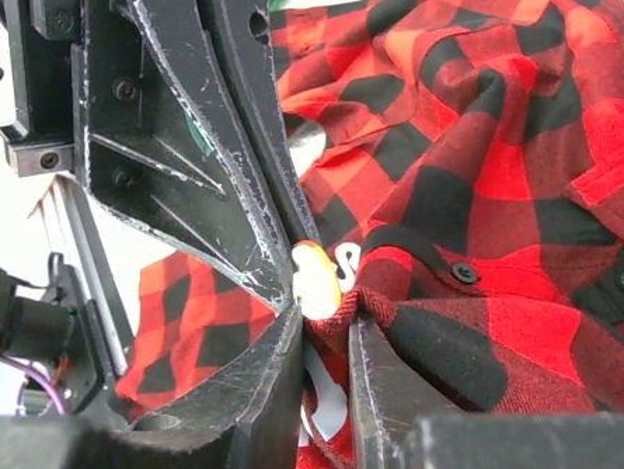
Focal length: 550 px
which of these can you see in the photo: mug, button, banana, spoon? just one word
button

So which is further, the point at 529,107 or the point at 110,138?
point at 529,107

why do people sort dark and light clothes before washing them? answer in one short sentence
so the dye from dark clothes doesn't stain the lighter ones.

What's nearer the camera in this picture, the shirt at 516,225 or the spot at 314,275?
spot at 314,275

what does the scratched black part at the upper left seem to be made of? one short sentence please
it looks like it's made of black-painted metal.

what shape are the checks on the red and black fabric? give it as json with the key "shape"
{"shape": "square"}

